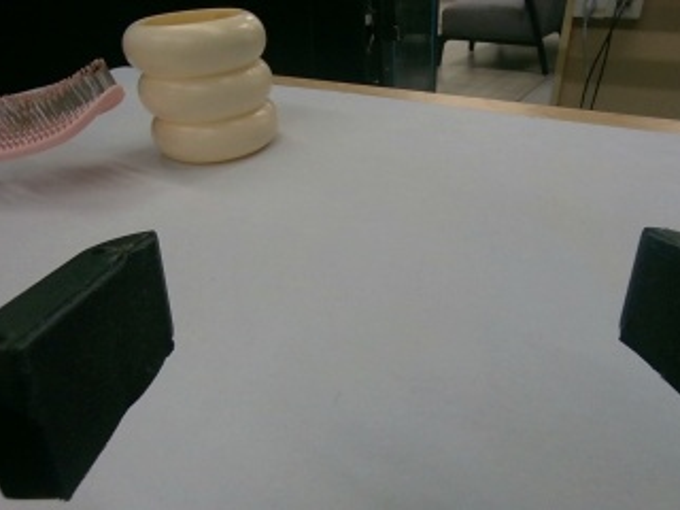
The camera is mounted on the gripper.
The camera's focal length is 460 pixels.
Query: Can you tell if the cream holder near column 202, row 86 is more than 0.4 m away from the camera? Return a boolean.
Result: False
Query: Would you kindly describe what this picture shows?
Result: A gripper's two dark jaws reach over a pale tabletop that holds a cream ringed object and a pink brush, with part of a grey seat visible in the background.
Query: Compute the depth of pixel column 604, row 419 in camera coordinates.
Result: About 0.148 m
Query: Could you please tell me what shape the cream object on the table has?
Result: It is roughly cylindrical, looking like three rounded rings stacked on top of each other.
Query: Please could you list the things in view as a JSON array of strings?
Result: ["cream object with three stacked rings", "pink brush", "pale tabletop", "two dark gripper jaws", "grey seat", "dark cables"]
